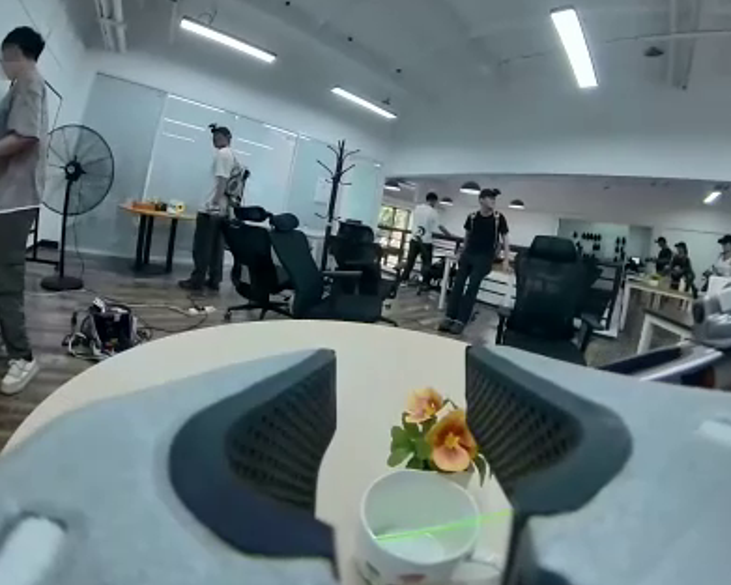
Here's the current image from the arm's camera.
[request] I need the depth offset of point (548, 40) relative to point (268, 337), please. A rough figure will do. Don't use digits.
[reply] five feet
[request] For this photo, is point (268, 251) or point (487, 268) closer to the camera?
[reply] point (268, 251)
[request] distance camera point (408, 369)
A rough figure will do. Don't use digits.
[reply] two feet
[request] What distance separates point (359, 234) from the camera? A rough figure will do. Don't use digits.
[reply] eight feet
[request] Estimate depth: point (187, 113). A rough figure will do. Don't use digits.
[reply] eleven feet
